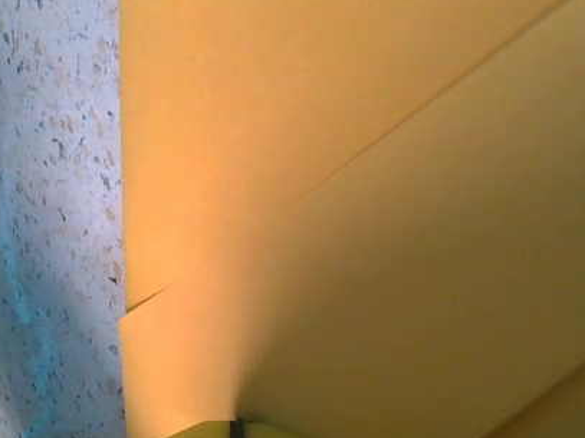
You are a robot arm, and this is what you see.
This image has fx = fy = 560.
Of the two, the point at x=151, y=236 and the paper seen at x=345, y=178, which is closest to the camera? paper seen at x=345, y=178
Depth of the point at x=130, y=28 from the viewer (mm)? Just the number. 88
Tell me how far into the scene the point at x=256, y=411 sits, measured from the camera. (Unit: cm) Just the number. 8.7
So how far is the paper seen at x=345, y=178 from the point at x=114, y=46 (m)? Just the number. 0.051
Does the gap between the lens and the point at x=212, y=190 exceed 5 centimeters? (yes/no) yes
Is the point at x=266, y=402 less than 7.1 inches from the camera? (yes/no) yes
